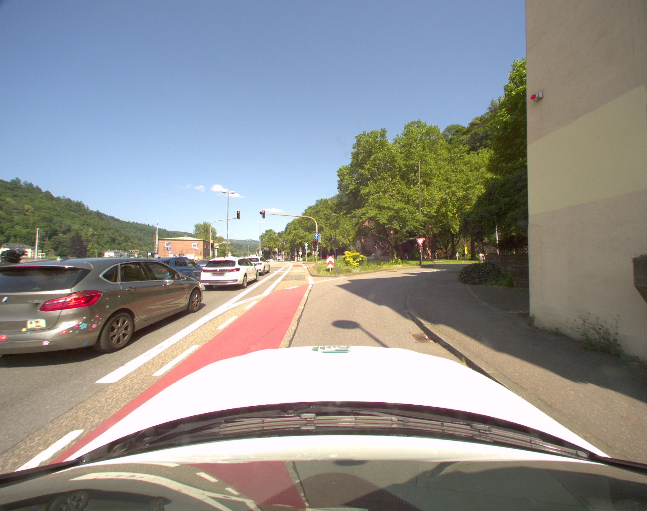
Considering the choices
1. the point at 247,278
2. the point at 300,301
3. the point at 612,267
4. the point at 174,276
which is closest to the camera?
the point at 612,267

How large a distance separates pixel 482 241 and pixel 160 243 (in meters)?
74.0

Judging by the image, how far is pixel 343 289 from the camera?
1048 centimetres

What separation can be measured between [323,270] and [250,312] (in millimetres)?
11955

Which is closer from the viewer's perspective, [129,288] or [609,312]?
[609,312]

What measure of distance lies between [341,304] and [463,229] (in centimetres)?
1060

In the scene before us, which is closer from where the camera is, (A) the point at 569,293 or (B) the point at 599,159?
(B) the point at 599,159

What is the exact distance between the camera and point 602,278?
3433mm

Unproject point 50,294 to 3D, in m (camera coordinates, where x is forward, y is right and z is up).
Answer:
(3.38, -3.87, -0.56)

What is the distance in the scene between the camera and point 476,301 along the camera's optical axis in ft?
22.8

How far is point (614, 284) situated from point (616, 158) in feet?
5.53

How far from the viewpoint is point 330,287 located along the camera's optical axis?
10.8m

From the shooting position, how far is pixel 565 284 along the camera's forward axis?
3.90m

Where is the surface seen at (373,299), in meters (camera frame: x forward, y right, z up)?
(8.18, 1.54, -1.50)

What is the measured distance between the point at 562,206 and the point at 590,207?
40 centimetres

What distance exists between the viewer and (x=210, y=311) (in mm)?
6722

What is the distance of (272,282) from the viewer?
13.6m

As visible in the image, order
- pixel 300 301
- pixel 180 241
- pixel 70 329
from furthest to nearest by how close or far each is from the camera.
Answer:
pixel 180 241, pixel 300 301, pixel 70 329

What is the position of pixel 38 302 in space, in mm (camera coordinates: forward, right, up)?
(3307, -3949, -649)

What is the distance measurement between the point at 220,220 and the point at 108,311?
24.2 metres

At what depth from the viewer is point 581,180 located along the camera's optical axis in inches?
145

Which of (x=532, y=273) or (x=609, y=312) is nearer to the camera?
(x=609, y=312)

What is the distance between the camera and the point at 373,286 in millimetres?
11318
